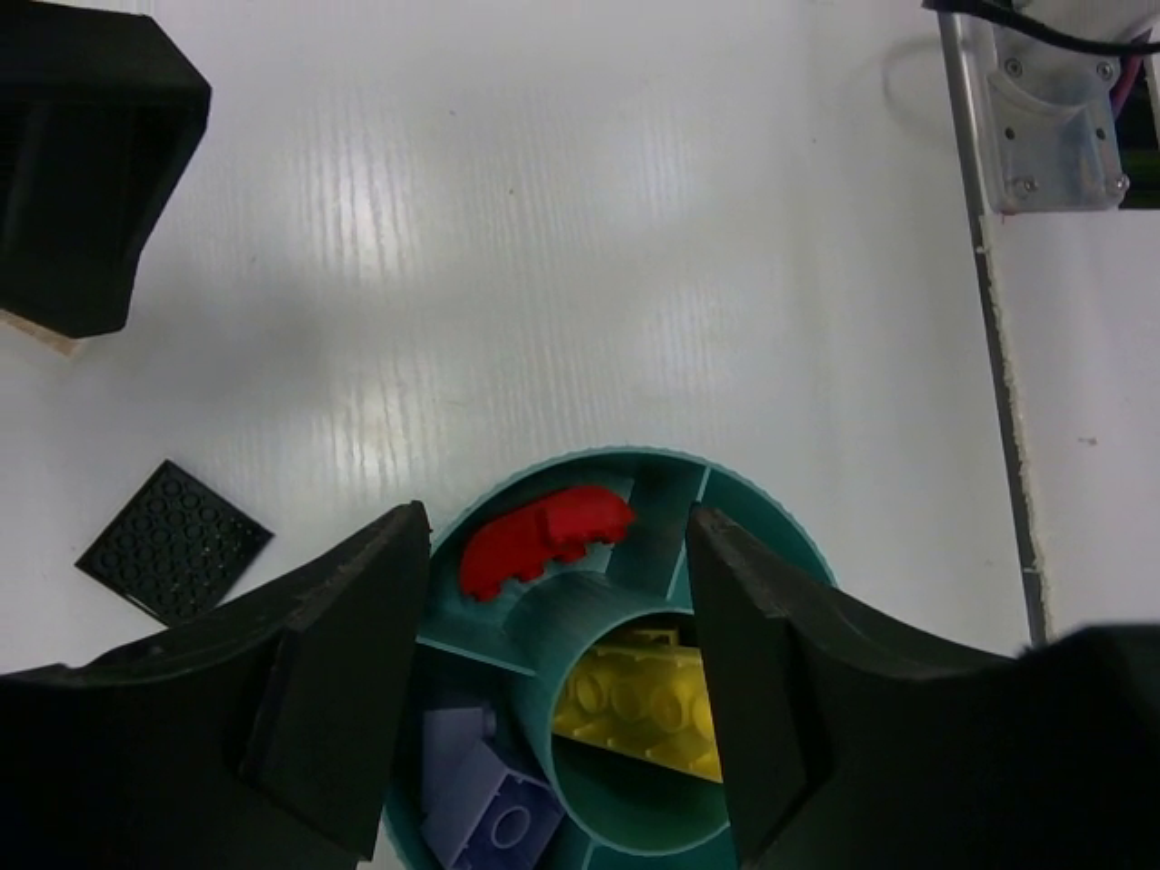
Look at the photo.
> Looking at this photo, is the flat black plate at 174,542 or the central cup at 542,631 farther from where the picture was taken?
the flat black plate
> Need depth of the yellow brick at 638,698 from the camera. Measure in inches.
approximately 8.0 inches
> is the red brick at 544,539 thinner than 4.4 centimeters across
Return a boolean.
true
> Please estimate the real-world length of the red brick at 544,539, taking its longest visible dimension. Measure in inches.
approximately 2.3 inches
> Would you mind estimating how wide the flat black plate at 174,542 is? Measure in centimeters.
approximately 4.7 centimeters
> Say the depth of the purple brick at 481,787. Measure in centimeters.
approximately 20.3 centimeters
